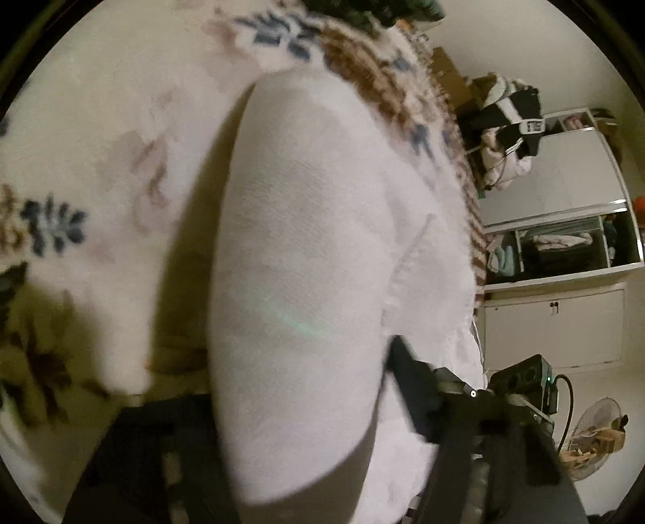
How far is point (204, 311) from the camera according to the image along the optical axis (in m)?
0.099

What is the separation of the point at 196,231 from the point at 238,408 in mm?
74

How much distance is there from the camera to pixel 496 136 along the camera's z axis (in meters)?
1.071

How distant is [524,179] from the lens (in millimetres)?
1634

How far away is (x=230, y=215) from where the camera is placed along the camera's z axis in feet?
0.263

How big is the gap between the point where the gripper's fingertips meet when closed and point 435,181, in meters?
0.227

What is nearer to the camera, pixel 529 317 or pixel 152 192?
pixel 152 192

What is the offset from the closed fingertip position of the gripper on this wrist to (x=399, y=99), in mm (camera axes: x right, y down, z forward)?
(85, -237, 90)

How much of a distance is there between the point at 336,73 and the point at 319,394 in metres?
0.217

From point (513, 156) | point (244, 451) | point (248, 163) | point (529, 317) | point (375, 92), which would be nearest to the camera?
point (244, 451)

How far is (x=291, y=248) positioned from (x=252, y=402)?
0.164ft

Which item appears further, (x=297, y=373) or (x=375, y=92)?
(x=375, y=92)

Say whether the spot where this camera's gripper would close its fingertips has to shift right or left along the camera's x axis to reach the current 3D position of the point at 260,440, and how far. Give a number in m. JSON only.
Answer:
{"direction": "left", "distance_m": 0.020}

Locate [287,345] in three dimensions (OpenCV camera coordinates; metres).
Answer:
(-0.012, 0.021, 0.073)

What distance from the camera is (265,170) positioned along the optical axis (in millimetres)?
79

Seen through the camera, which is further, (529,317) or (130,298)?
(529,317)

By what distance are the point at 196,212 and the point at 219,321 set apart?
0.053 m

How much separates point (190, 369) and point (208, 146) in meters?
0.101

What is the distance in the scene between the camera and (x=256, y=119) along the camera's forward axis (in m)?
0.085

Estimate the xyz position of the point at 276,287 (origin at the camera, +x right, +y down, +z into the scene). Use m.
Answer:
(-0.015, 0.004, 0.074)

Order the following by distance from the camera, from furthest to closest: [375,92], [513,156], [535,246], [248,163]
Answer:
[535,246]
[513,156]
[375,92]
[248,163]

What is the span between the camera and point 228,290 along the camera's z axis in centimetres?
7.5

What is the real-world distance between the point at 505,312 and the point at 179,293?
303.7 cm

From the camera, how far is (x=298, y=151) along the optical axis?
8.0 centimetres

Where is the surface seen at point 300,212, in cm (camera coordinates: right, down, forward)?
(-0.8, -2.1, 7.9)

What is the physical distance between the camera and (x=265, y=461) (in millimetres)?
62

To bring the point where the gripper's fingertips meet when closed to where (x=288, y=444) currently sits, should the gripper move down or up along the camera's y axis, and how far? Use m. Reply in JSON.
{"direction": "down", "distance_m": 0.020}
